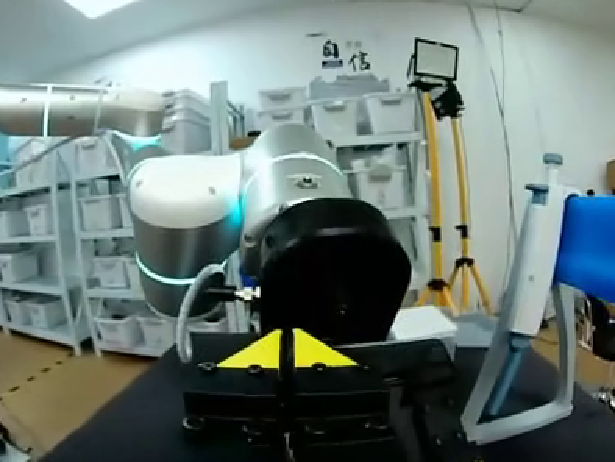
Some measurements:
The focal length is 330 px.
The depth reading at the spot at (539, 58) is 2.1 metres.
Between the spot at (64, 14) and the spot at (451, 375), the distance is 2.9 metres.
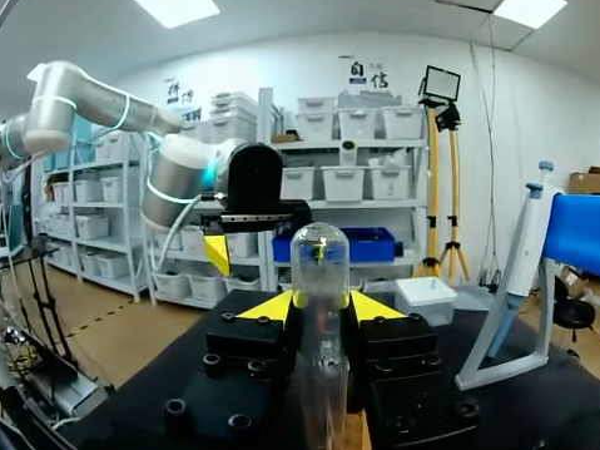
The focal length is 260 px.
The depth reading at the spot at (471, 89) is 1.9 metres.
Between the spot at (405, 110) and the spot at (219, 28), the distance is 1.9 metres.
